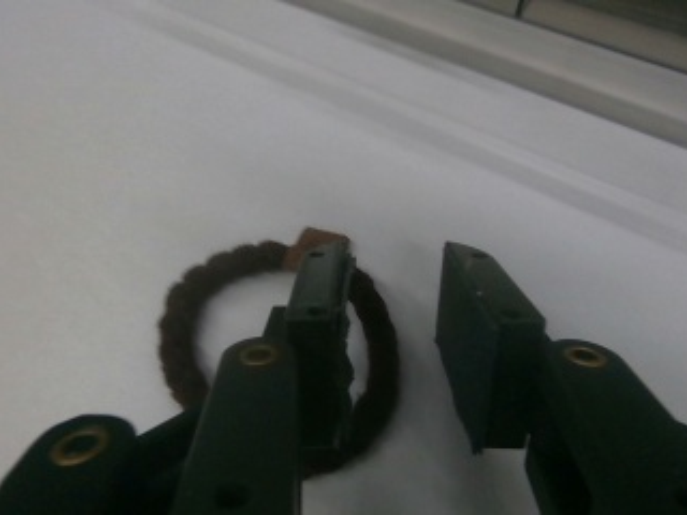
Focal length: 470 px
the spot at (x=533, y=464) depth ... 7.1 centimetres
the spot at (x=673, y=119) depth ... 15.3 centimetres
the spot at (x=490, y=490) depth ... 10.5 centimetres
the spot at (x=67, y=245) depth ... 14.2 centimetres
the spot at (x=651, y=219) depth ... 13.5 centimetres
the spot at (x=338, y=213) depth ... 14.2 centimetres
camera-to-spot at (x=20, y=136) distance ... 16.5 centimetres
